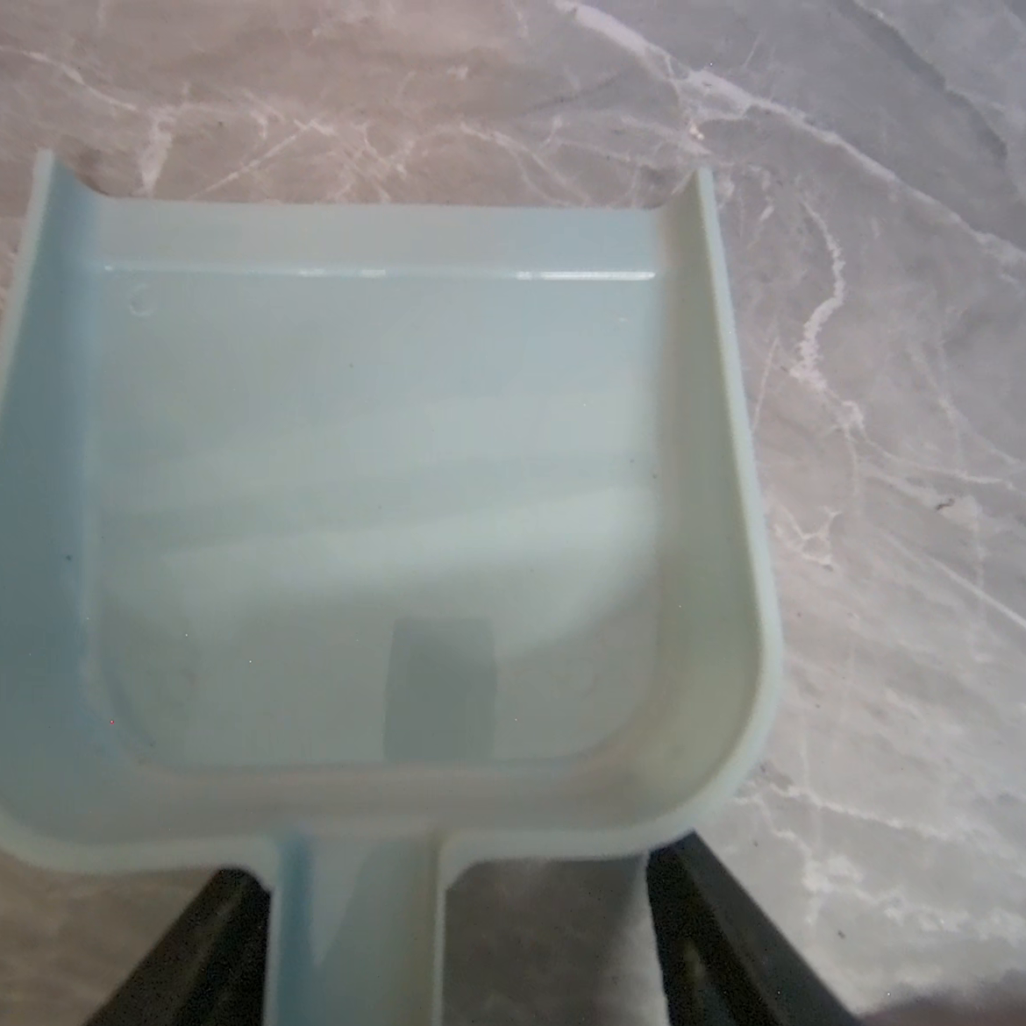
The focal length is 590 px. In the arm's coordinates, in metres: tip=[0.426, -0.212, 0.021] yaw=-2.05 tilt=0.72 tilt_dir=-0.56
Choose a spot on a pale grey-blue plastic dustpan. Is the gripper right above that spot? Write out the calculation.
Pale grey-blue plastic dustpan: pixel (351, 630)
Where the gripper would land: (466, 843)
Gap right in the picture: about -0.021 m
Gap up in the picture: about 0.034 m
Picture right, in the arm's axes = (cos(yaw), sin(yaw)) = (cos(-2.05), sin(-2.05)) = (-0.461, -0.887)
Picture up, in the arm's axes = (-sin(yaw), cos(yaw)) = (0.887, -0.461)
Move = gap right * picture right + gap up * picture up = -0.021 * (-0.461, -0.887) + 0.034 * (0.887, -0.461) = (0.040, 0.003) m
Target = tip + move = (0.426, -0.212) + (0.040, 0.003) = (0.466, -0.209) m
Length of the move = sqrt(0.040^2 + 0.003^2) = 0.040 m
Lined up (within 0.02 m)? 0.040 >= 0.02, so no
